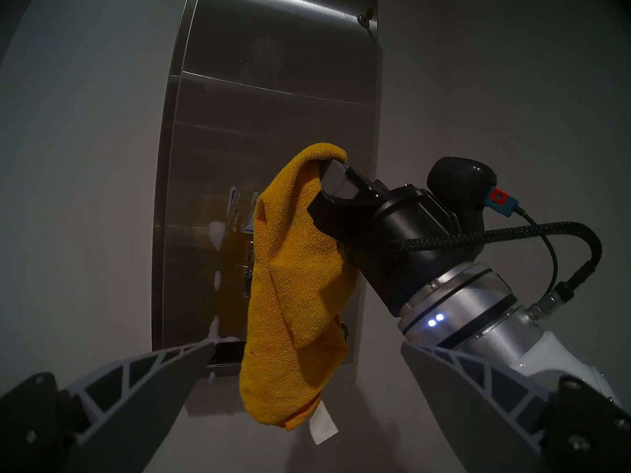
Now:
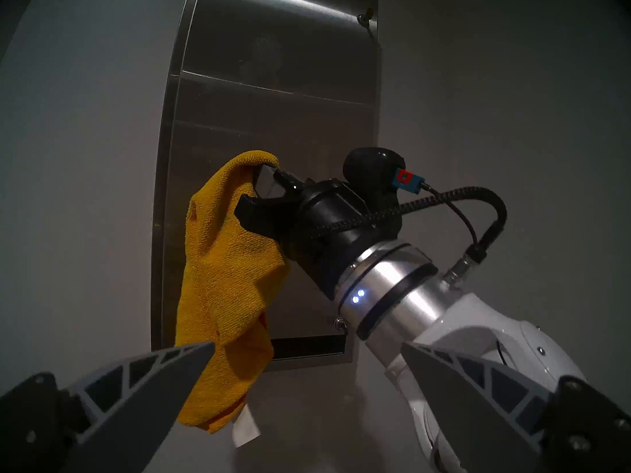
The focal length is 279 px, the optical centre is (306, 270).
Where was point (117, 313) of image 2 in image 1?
[117, 314]
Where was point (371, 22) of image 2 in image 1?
[372, 22]
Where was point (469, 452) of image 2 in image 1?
on the gripper
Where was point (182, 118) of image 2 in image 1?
[183, 118]
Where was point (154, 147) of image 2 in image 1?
[154, 148]
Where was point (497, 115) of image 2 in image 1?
[497, 116]
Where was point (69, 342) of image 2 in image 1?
[70, 343]
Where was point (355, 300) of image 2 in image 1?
moved
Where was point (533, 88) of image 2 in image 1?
[532, 88]
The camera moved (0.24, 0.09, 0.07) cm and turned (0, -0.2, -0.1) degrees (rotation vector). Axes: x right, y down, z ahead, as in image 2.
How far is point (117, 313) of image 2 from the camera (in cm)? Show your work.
In image 1: (117, 314)
Lens distortion: too large to triangulate
Depth by eye ≈ 37.7 cm
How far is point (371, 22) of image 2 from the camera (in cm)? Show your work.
In image 1: (372, 22)
Lens distortion: too large to triangulate
Depth by eye ≈ 43.1 cm
